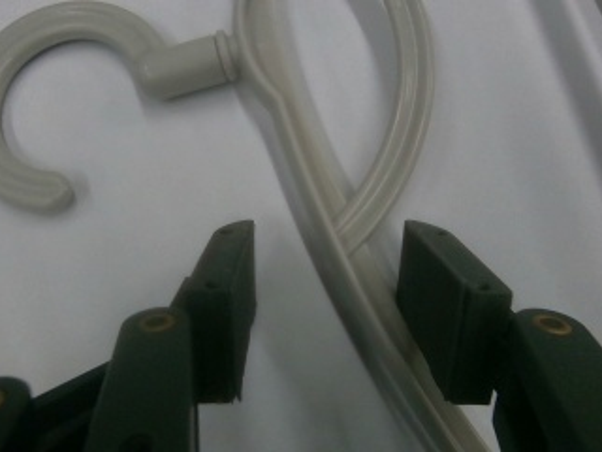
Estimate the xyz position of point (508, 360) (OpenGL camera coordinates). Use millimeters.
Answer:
(34, -22, -67)

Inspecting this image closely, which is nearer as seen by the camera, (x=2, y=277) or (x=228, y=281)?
(x=228, y=281)

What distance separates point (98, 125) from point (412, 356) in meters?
0.106

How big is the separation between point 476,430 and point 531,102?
93 millimetres

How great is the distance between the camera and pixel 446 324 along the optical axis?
73 millimetres

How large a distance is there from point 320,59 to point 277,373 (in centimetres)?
9.2

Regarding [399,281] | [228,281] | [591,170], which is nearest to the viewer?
[228,281]

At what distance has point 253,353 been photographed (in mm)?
107

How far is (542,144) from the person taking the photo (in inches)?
4.72

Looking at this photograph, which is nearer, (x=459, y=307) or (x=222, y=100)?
(x=459, y=307)

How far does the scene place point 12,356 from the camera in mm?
105

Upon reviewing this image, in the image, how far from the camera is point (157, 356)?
0.181 feet

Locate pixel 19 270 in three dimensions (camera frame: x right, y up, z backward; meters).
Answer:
(-0.078, -0.012, -0.110)

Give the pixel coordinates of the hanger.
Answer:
(185, 66)

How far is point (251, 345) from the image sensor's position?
4.22 inches

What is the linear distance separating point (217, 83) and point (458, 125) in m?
0.071

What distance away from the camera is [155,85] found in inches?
4.54

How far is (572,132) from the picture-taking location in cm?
12.1
